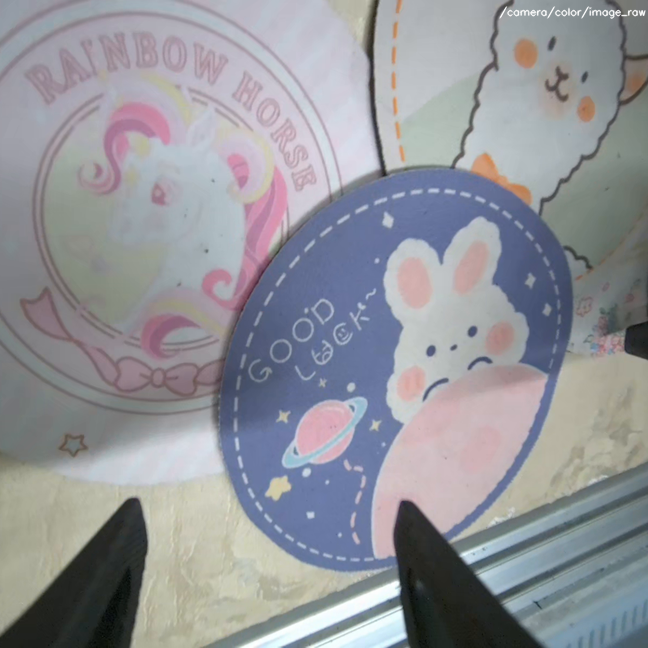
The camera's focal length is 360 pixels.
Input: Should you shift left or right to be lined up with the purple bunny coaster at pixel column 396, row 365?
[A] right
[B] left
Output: A
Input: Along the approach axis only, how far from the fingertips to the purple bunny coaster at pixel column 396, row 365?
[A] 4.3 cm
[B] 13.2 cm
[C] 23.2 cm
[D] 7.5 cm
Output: D
